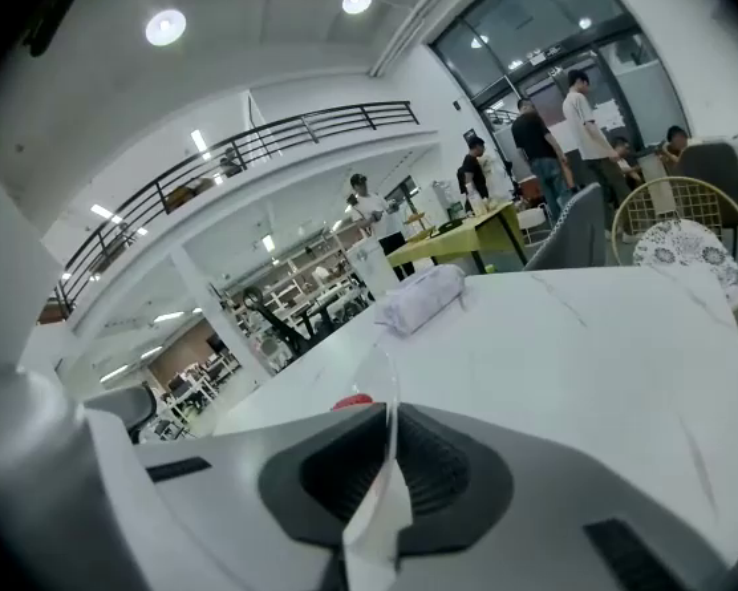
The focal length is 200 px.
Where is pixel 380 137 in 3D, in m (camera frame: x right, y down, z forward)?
(0.152, -3.051, 3.326)

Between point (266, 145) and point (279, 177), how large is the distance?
88.0cm

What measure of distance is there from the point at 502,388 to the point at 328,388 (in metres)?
0.290

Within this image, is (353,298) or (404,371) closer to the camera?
(404,371)

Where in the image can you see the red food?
(351, 400)

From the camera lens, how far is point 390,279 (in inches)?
21.28

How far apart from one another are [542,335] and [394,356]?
22.1 cm

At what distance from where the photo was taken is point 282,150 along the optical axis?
9.921ft

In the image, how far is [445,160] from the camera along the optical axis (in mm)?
4196

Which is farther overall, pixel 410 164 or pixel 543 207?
pixel 410 164

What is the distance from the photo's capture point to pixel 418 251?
168.0 centimetres

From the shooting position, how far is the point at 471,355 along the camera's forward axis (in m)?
0.224

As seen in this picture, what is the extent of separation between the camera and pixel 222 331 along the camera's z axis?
251.9cm

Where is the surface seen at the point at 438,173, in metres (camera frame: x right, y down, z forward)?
(1.738, -3.199, 4.575)

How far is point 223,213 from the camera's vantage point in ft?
8.269

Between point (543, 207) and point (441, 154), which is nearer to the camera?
point (543, 207)

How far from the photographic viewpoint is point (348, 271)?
11.451 feet

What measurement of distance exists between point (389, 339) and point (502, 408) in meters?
0.265
